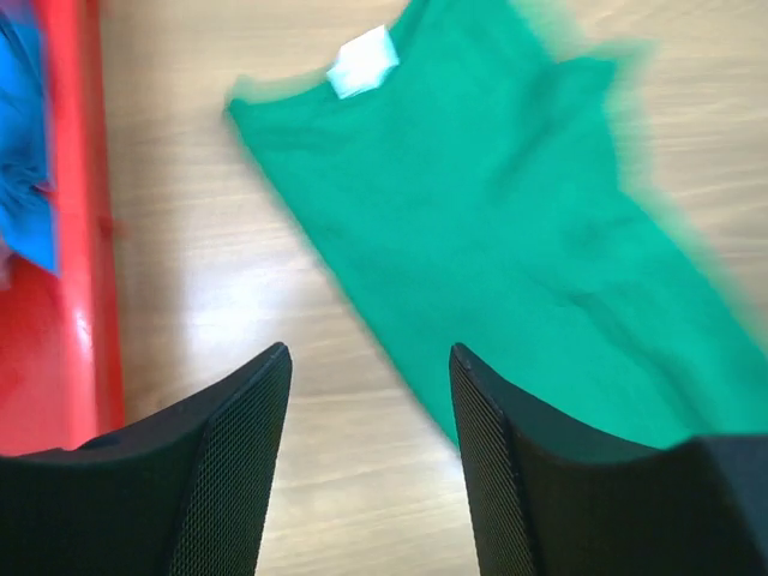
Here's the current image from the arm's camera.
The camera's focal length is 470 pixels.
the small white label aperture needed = 50mm
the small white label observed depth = 319mm
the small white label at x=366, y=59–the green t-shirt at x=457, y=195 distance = 112mm
